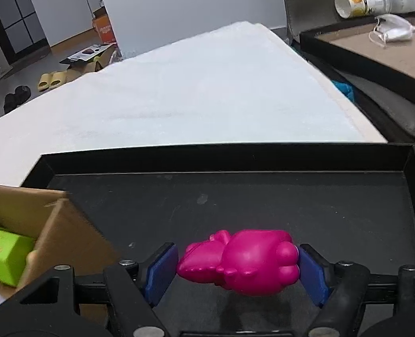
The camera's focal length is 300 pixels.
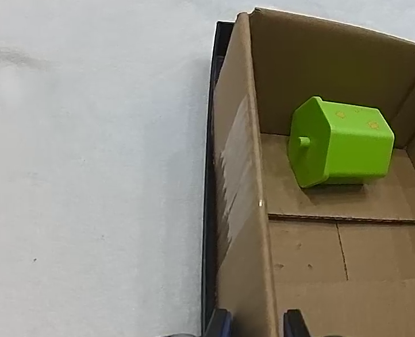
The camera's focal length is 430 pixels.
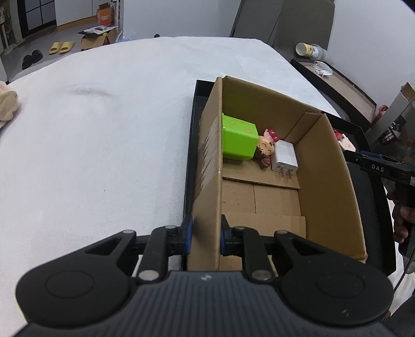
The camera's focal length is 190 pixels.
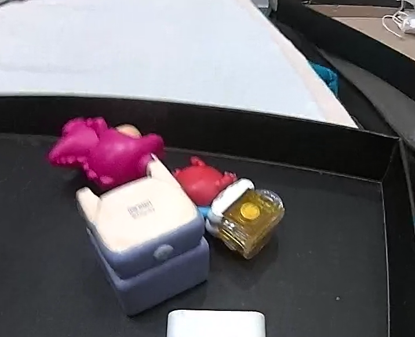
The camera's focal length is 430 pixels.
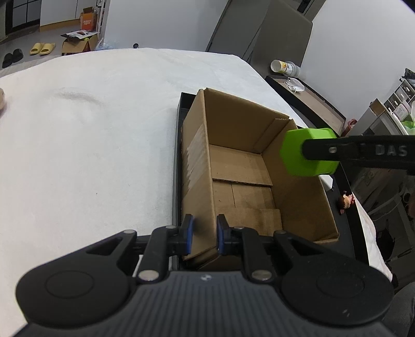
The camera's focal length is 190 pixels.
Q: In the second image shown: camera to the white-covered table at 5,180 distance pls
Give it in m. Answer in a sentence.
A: I'd estimate 0.271 m.
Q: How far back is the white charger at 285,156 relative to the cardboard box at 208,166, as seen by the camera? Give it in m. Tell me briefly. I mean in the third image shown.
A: Around 0.099 m, I think.
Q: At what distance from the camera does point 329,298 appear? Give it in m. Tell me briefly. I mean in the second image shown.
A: Depth: 0.217 m.
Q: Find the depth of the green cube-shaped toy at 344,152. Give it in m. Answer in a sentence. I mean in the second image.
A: It's about 0.239 m away.
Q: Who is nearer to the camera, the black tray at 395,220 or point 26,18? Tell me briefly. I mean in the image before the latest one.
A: The black tray at 395,220, by the look of it.
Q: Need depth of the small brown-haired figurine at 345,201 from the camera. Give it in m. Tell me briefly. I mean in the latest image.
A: Around 0.352 m.
